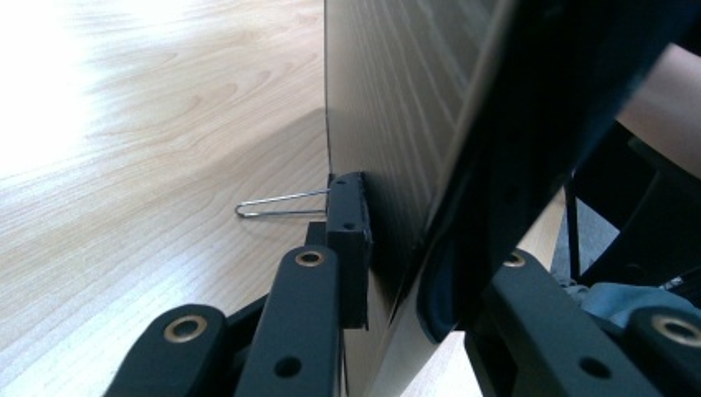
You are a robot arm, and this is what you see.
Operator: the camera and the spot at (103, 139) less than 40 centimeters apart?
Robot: yes
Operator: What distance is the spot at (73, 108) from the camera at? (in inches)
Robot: 10.6 inches
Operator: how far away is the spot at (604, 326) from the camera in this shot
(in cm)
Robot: 6.2 centimeters
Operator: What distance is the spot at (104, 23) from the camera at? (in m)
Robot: 0.340 meters
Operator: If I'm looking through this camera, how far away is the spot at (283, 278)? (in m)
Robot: 0.070 meters
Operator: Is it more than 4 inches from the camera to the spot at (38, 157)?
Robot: yes
